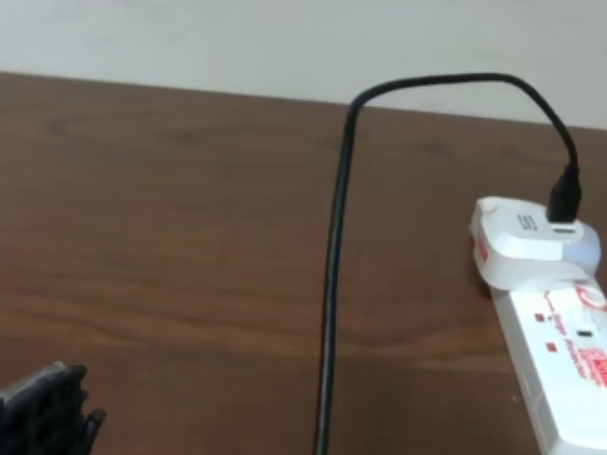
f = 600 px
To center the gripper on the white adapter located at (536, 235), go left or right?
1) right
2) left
1
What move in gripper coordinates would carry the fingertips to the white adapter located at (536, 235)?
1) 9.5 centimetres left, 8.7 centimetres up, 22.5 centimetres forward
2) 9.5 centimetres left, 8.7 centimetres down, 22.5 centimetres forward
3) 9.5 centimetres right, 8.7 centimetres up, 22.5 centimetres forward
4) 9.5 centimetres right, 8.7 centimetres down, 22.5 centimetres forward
4
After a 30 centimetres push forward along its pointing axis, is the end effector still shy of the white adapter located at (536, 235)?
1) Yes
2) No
2
